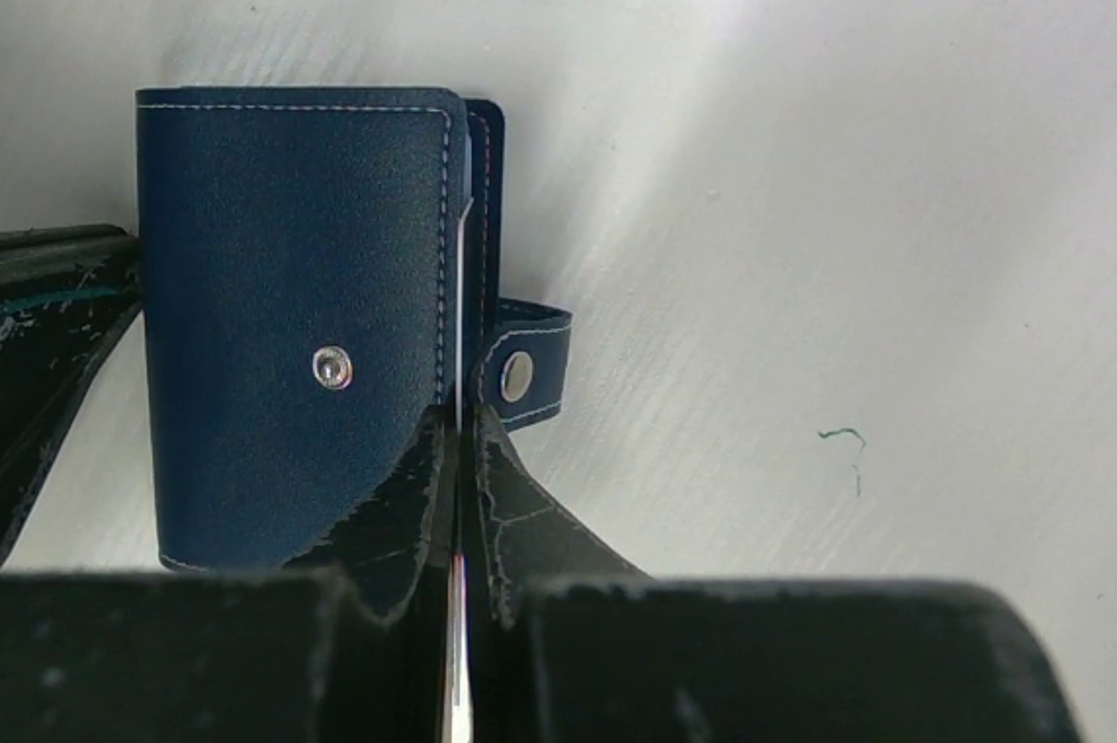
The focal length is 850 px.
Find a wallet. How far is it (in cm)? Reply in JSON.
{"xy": [329, 321], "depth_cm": 15.7}
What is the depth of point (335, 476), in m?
0.162
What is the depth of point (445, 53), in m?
0.181
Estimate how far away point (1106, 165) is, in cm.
17.7
